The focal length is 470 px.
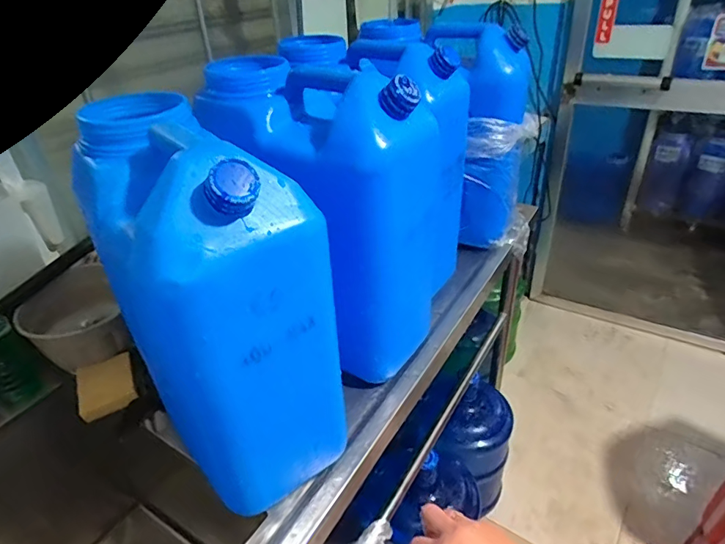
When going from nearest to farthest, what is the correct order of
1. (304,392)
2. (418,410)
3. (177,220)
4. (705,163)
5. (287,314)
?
(177,220) → (287,314) → (304,392) → (418,410) → (705,163)

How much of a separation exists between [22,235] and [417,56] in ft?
2.34

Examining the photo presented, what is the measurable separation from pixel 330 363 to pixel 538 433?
1.30 metres

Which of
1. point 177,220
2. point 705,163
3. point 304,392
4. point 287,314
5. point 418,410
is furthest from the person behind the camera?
point 705,163

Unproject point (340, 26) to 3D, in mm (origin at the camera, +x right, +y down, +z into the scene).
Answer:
(-64, -709, 1370)

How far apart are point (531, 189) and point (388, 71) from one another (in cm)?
125.3

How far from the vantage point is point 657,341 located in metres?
1.95

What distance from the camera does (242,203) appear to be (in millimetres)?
353

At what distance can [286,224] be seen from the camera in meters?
0.39

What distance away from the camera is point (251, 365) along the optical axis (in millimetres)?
421

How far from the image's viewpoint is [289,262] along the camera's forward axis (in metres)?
0.41

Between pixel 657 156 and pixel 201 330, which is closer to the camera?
pixel 201 330

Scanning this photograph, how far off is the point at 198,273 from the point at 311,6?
4.020ft

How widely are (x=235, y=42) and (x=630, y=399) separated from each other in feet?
6.02

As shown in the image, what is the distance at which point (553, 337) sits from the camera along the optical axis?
76.14 inches

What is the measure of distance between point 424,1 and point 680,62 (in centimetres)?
117.6

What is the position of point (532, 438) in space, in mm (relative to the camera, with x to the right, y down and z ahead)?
(556, 546, 1550)

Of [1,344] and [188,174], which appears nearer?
[188,174]

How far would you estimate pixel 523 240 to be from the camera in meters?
1.01

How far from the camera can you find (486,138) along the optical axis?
0.84 m

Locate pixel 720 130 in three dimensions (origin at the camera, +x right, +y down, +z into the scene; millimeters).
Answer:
(1714, -678, 2266)

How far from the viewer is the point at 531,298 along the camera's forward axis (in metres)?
2.16

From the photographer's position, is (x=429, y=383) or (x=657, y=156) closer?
(x=429, y=383)
